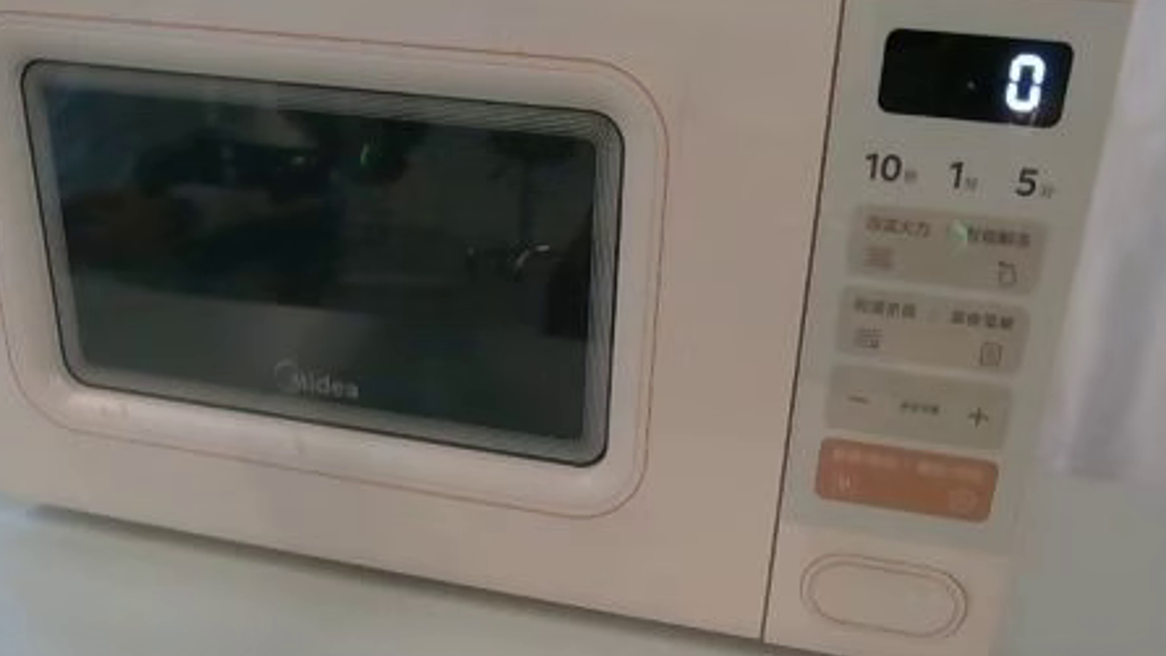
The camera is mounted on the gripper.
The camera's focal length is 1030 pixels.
Query: Please tell me how long the large cream pill-shaped button at pixel [848, 589] is.
Result: 5.7 centimeters
